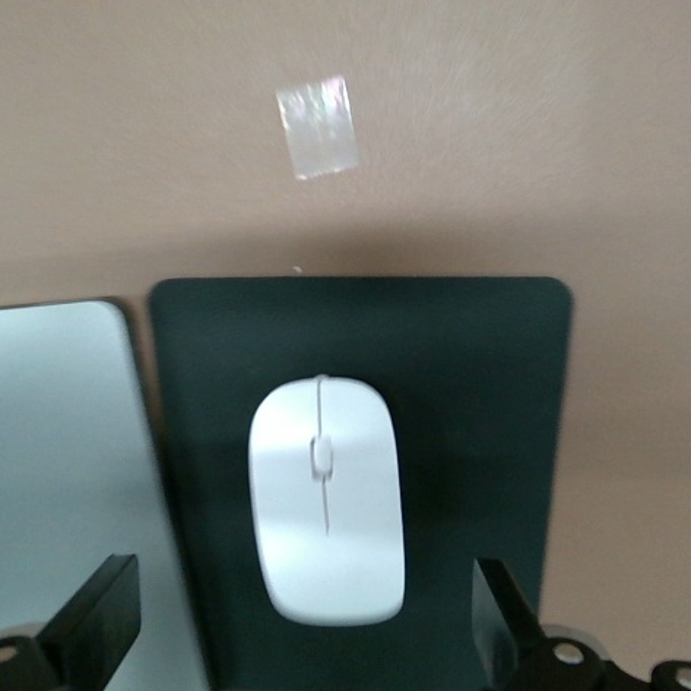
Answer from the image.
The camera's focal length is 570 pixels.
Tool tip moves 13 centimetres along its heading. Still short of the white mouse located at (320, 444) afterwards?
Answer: No.
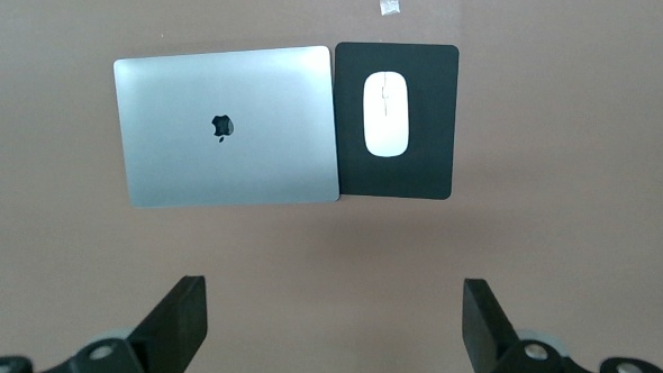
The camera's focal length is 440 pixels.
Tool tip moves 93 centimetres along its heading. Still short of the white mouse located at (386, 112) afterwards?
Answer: No.
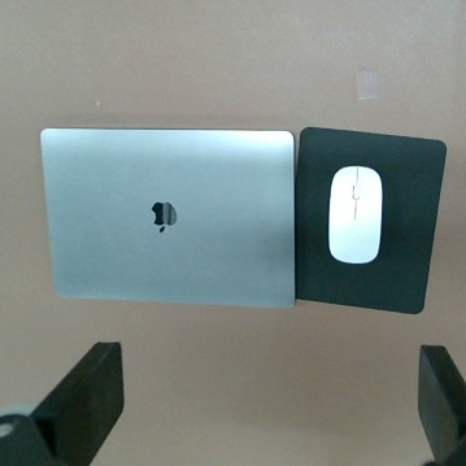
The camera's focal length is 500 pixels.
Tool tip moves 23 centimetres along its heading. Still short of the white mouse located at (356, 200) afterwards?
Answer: Yes.
